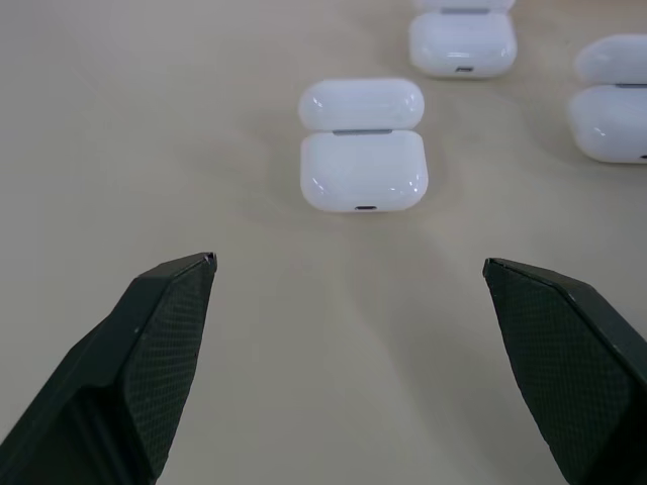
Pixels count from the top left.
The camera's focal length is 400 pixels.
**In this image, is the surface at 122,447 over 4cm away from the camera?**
yes

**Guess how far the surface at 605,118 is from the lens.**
approx. 17.1cm

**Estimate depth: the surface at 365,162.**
approx. 16.7cm

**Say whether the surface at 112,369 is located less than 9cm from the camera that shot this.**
yes

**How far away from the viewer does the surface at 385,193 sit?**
approx. 16.4cm

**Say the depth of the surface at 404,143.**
approx. 16.9cm

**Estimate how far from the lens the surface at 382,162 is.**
approx. 16.6cm

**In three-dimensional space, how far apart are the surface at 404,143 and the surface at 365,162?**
approx. 1.9cm

